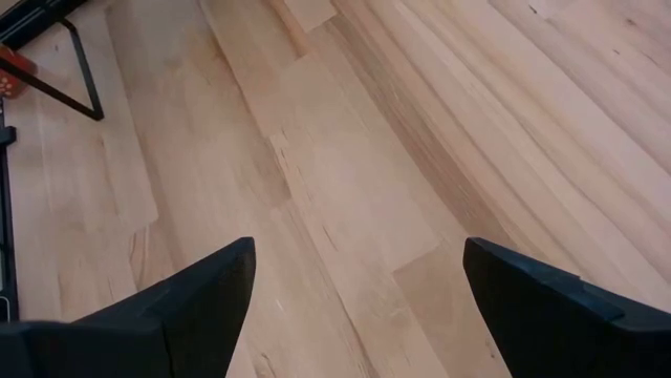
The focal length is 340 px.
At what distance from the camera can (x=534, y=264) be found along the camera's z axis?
0.084 meters

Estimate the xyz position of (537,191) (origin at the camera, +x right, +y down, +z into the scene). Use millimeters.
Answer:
(159, 0, 264)

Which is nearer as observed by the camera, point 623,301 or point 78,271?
point 623,301

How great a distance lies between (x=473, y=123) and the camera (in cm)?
29.4

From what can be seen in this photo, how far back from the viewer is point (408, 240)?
0.916 feet

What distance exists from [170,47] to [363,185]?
0.324 m

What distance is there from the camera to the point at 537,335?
75mm

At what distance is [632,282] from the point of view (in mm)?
230

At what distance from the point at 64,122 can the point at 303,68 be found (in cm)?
34.1

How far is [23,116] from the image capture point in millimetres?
479

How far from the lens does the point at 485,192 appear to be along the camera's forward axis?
0.899ft

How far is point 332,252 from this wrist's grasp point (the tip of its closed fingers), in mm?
188

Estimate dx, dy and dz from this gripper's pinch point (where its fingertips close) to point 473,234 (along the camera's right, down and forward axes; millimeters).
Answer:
(100, 15, 158)

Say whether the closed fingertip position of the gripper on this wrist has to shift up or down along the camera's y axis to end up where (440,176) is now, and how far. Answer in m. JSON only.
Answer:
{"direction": "up", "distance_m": 0.031}

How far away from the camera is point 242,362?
0.286 m

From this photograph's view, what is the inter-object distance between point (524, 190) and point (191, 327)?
10.61 inches

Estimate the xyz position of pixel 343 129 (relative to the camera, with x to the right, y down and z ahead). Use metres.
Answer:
(0.010, -0.059, 0.327)

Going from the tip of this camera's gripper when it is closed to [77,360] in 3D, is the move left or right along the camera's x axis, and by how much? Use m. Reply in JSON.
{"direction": "left", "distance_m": 0.042}

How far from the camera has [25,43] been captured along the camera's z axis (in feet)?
1.738

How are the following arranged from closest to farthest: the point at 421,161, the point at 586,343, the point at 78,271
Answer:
the point at 586,343 < the point at 421,161 < the point at 78,271

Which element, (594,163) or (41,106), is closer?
(594,163)

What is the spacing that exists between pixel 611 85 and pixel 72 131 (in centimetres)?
59.0

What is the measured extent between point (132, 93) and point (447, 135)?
38.6cm

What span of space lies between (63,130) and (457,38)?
0.496 metres

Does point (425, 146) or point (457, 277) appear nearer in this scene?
point (457, 277)

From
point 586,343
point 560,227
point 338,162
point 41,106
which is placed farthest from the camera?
point 41,106

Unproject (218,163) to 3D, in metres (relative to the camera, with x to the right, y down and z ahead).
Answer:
(-0.121, -0.030, 0.357)
